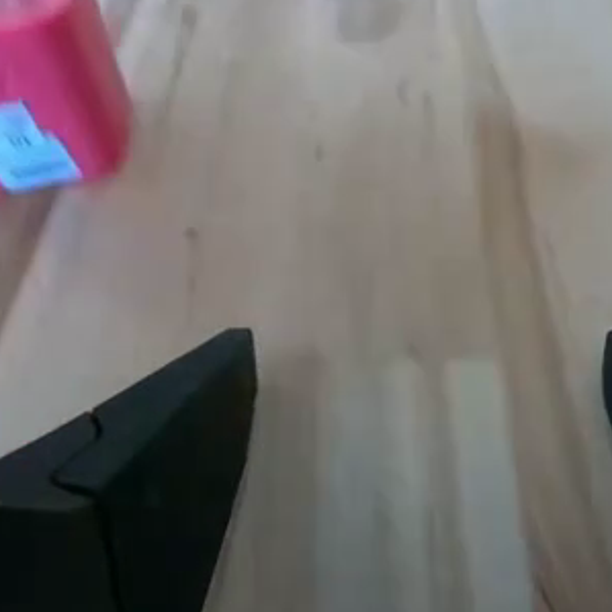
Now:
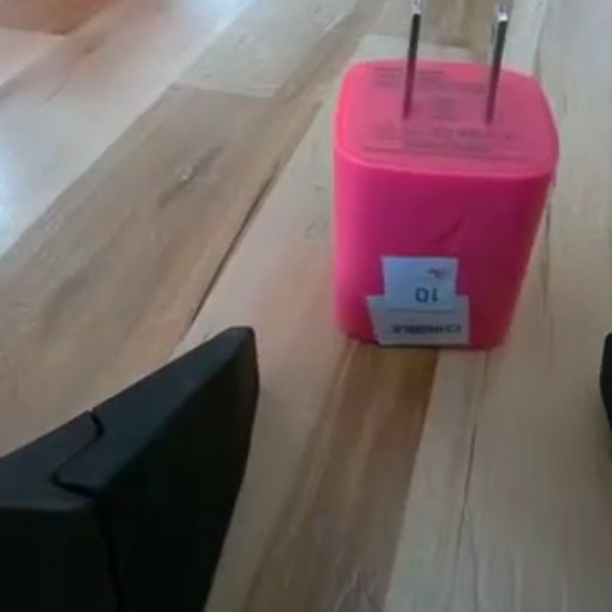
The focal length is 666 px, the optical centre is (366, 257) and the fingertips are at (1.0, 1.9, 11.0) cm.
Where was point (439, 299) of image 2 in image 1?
[31, 141]
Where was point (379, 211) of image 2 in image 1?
out of view
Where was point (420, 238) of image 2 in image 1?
out of view
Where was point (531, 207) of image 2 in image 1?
[69, 44]
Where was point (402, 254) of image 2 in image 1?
out of view
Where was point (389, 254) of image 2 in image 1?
out of view
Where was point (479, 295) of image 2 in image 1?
[63, 130]
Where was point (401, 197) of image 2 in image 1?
out of view
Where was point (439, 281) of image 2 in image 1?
[21, 125]
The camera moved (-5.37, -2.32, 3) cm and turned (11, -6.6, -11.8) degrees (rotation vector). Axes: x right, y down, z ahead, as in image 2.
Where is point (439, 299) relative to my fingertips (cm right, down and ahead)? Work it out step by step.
In image 1: (31, 141)
Lens distortion: small
With the camera's turn undone = (31, 141) rotated by (-11, 6.6, 11.8) degrees = (144, 218)
Parallax in x = 144 − 439 = -295 px
Pixels from centre = 144 − 366 = -222 px
Depth = (focal length × move right − pixels from centre × move ahead) / parallax = (666 × (-5.37) − (-222) × 3) / (-295) = (-3576.42 − (-666)) / (-295) = -2910.42 / (-295) = 9.9 cm
Right of the camera = (x − centre x) × depth / focal length = (439 − 366) × 9.9 / 666 = 1.1 cm
Down from the camera = (y − centre y) × depth / focal length = (299 − 257) × 9.9 / 666 = 0.6 cm
Offset = (right, down, depth) − fingertips = (1.1, 0.6, 9.9) − (1.0, 1.9, 11.0) = (0.1, -1.3, -1.1) cm
If I closed now, would that point be between the fingertips? maybe
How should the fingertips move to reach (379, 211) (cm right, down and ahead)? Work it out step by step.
In image 1: out of view, so can't triangulate
Depth by eye ≈ 9.1 cm
Right of the camera = (x − centre x) × depth / focal length = (379 − 366) × 9.1 / 666 = 0.2 cm
Down from the camera = (y − centre y) × depth / focal length = (211 − 257) × 9.1 / 666 = -0.6 cm
Offset = (right, down, depth) − fingertips = (0.2, -0.6, 9.1) − (1.0, 1.9, 11.0) = (-0.8, -2.5, -1.9) cm
If I closed now, would that point be between the fingertips? no
